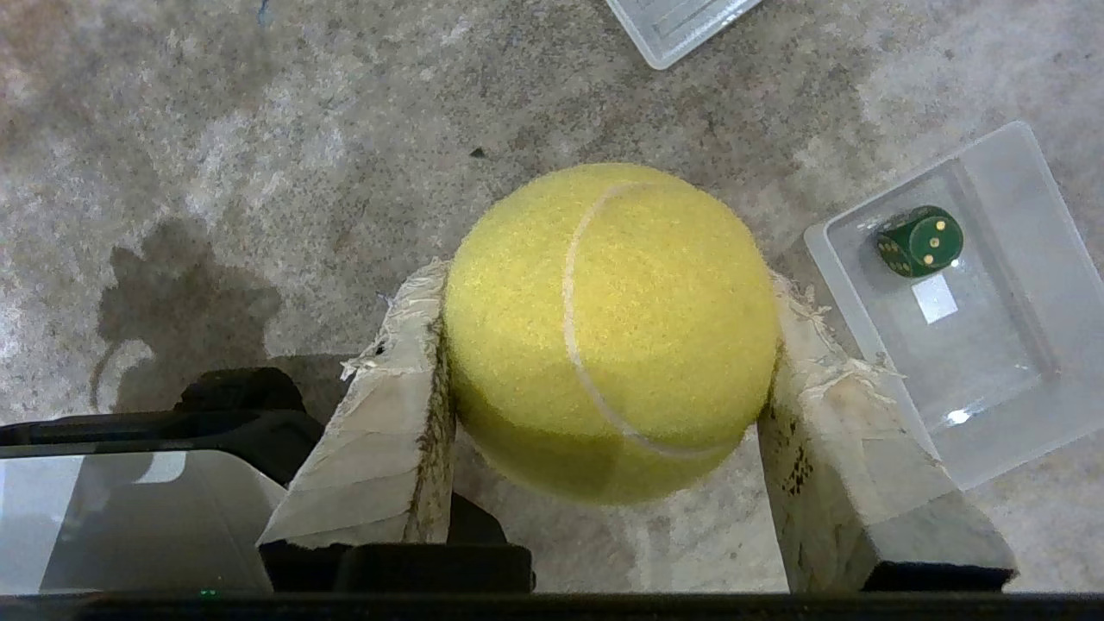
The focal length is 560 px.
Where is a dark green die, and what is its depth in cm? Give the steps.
Pixel: (921, 241)
Opposite edges: (906, 214), (935, 272)
Size in pixels = sqrt((935 - 906)**2 + (272 - 214)**2) = 65 px
Real size ~ 5.6 cm
Depth = focal length * real size / size in pixels = 560 * 5.6 / 65 = 48.2 cm
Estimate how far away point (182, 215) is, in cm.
56.6
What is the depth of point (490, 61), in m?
0.527
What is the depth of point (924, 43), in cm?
50.0
